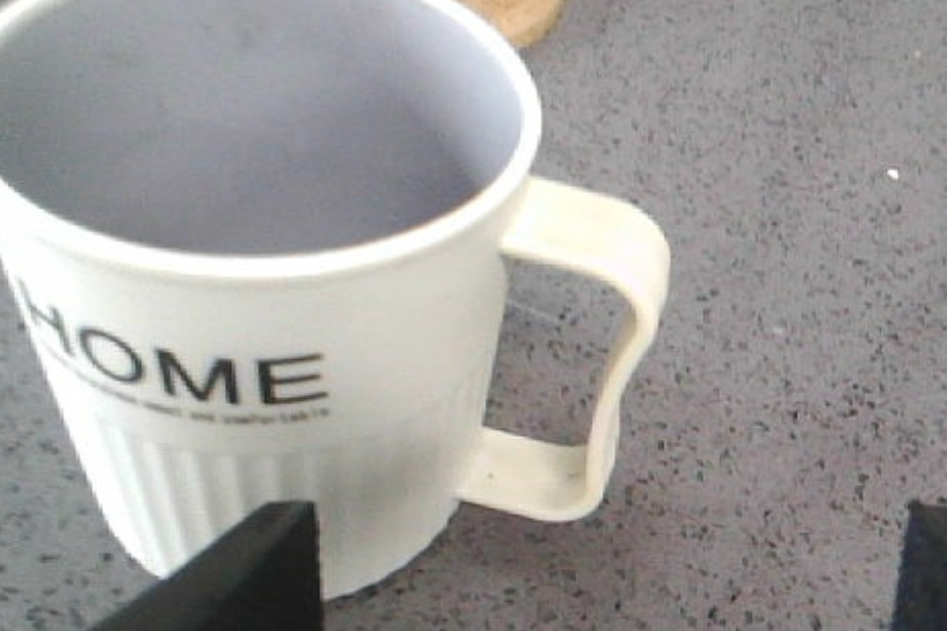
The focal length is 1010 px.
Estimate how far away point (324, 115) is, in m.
0.200
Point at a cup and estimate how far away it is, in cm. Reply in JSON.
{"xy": [249, 337], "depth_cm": 13.4}
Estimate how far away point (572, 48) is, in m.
0.345
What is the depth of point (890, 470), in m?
0.245
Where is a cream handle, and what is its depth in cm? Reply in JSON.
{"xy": [634, 300], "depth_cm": 15.8}
